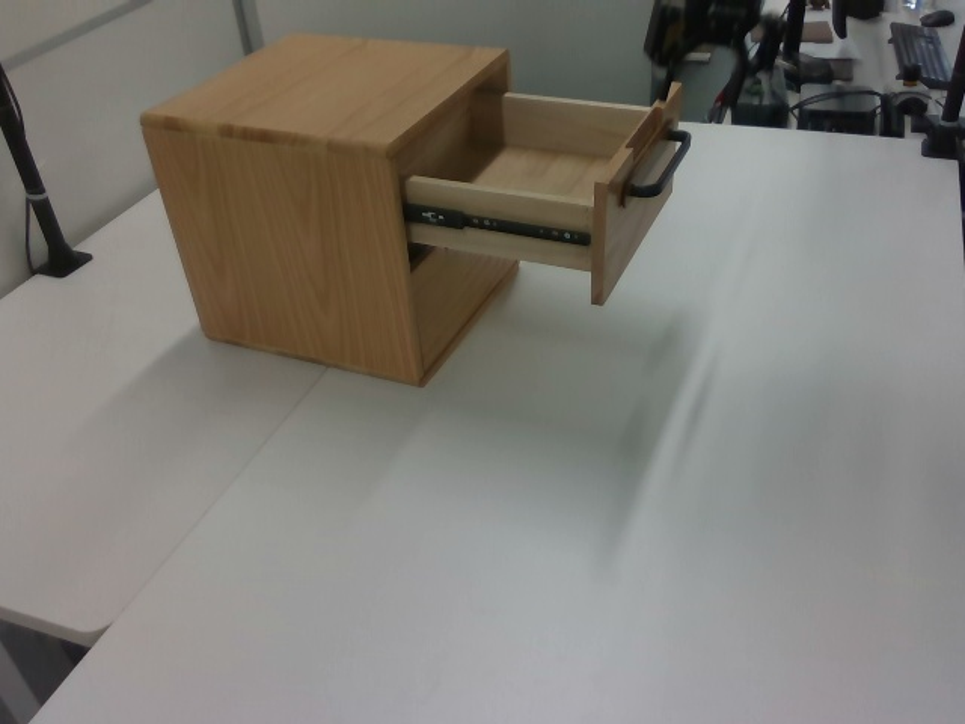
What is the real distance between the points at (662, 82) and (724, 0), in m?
0.106
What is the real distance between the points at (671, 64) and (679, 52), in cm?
1.4
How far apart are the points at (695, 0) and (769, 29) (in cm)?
9.1
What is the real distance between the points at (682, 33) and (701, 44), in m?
0.027
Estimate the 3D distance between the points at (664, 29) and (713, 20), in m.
0.051
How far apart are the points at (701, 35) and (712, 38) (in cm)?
1.6
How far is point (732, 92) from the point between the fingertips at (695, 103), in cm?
4.0
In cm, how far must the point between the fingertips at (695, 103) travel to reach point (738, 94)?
4.6
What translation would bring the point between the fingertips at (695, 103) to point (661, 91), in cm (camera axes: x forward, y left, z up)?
-2.0, 4.2, 0.8
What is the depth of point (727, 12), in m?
0.955
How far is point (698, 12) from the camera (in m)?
0.952
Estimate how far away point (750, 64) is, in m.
0.991
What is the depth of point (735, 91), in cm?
101.1
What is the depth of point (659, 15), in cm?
95.2
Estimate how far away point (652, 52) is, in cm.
97.2
